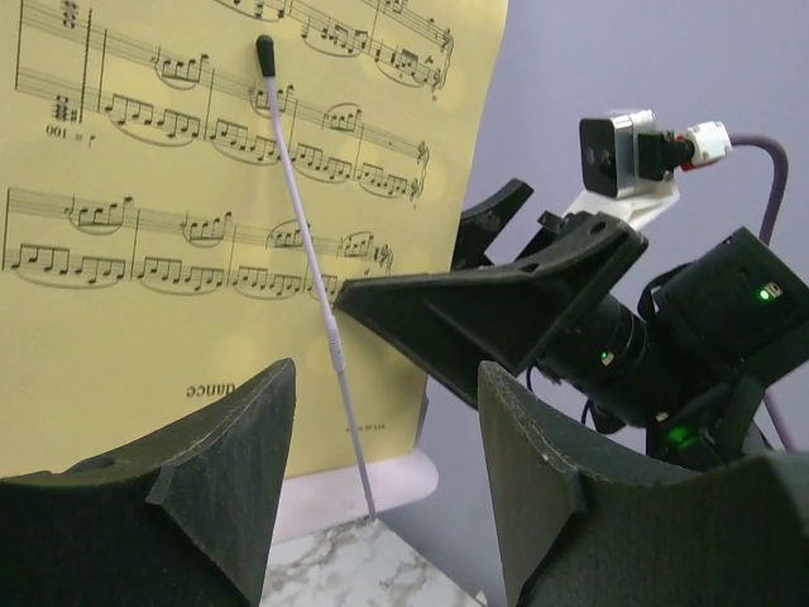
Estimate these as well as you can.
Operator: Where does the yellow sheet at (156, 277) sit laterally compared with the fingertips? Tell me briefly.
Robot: 7.9 cm to the left, more or less.
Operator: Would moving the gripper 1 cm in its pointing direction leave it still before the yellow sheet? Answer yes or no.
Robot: Yes.
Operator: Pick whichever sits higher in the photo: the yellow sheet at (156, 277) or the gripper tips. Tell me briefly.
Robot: The yellow sheet at (156, 277) is higher in the photo.
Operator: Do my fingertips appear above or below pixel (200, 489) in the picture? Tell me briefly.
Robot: The fingertips appear above pixel (200, 489) in the picture.
